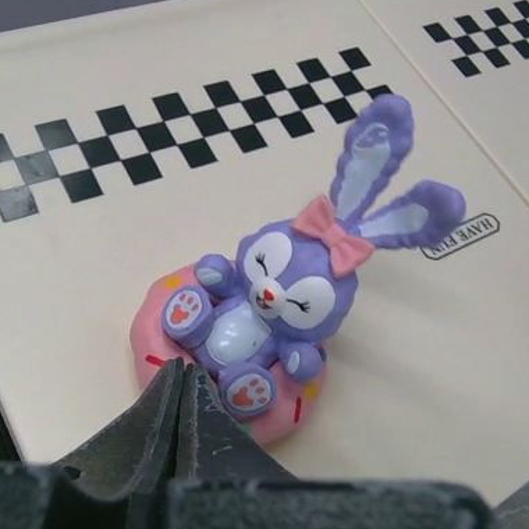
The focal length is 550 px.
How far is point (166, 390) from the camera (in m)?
0.119
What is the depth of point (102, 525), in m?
0.045
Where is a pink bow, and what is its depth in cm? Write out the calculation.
Position in the image: (316, 222)
Opposite edges: (307, 209), (358, 265)
Apparent span = √((358 - 307)² + (265 - 209)²) = 76 px
Real span ≈ 2.1 cm
Distance = focal length · real span / apparent span = 550 · 2.1 / 76 = 15.2 cm
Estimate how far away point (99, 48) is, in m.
0.225
